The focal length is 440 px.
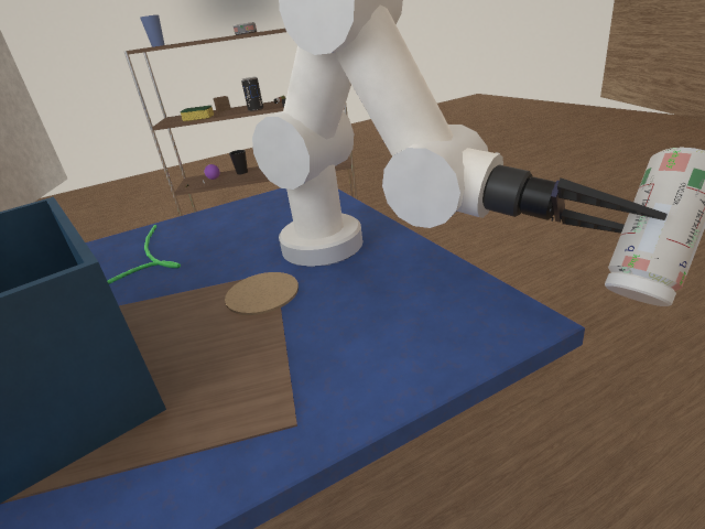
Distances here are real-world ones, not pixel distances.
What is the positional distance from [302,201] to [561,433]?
1109 millimetres

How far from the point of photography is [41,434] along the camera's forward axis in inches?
14.70

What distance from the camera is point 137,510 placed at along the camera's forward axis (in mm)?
352

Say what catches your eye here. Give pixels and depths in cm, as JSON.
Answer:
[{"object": "coaster", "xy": [261, 293], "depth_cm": 60.5}, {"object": "jar", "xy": [659, 243], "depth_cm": 41.2}]

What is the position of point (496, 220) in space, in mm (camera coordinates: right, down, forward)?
(834, -252, 2562)

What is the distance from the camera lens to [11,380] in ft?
1.137

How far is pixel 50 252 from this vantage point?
554 mm

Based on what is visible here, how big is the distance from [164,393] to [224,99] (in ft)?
5.519

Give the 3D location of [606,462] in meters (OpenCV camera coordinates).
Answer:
(0.688, 0.535, 1.196)

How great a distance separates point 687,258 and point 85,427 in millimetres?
572

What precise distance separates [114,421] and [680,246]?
54.9 cm

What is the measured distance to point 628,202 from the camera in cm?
41.6

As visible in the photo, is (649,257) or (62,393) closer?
(62,393)

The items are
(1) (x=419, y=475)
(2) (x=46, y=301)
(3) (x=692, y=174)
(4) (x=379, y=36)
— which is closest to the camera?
(2) (x=46, y=301)

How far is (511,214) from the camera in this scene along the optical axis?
50.6cm

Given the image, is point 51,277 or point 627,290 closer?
point 51,277

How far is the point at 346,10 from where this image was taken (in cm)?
45.3

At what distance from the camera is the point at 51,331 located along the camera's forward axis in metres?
0.353
